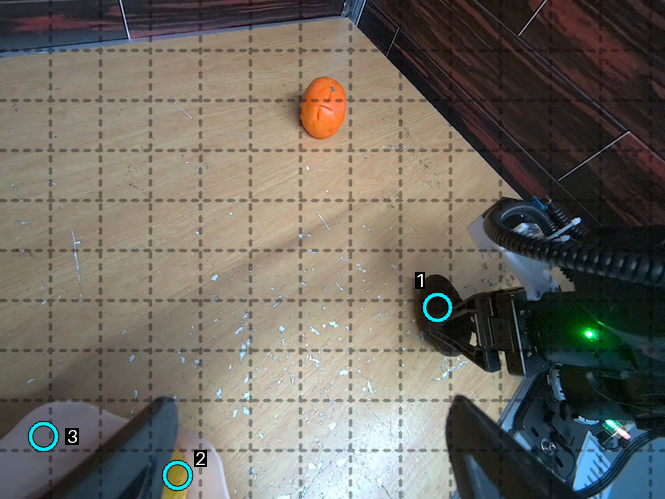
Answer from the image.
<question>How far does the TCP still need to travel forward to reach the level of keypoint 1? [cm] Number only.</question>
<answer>20.5</answer>
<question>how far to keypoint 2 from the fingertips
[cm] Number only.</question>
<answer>13.2</answer>
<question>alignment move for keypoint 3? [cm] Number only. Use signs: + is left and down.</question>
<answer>[+16.3, +9.1]</answer>
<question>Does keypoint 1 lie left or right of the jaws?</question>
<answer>right</answer>
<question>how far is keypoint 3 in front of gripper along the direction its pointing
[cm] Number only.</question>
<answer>4.5</answer>
